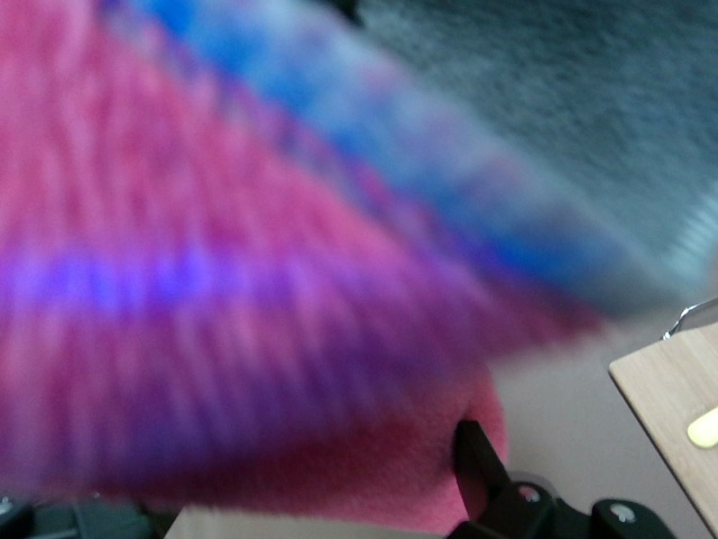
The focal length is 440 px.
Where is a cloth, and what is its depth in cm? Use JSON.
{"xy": [275, 249], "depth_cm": 12.6}
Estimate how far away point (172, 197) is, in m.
0.122
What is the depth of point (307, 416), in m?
0.132
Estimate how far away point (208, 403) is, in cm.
12.2
